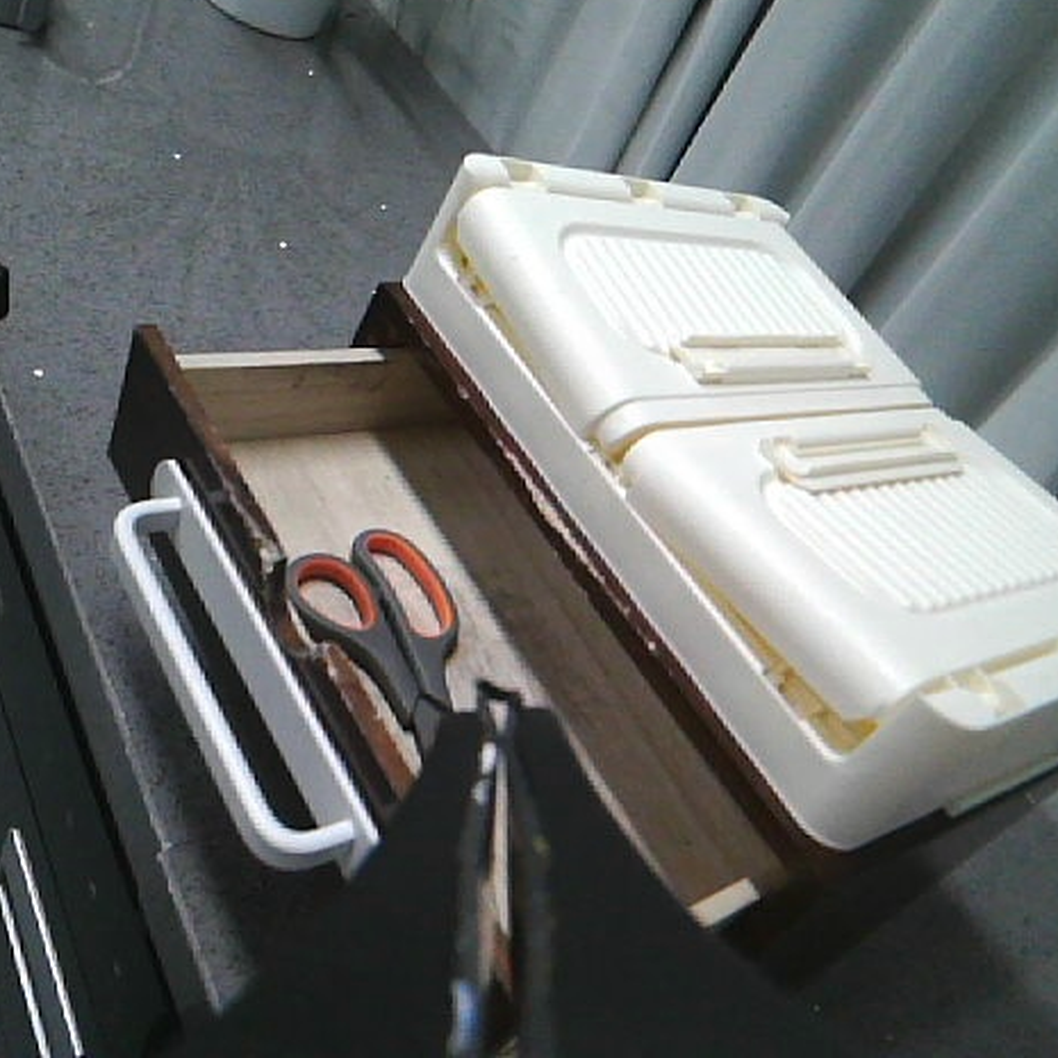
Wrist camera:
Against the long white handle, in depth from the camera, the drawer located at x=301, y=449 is farther.
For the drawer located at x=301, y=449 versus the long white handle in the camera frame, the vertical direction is up.
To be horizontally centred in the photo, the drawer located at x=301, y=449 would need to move right.
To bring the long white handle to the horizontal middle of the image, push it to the right.
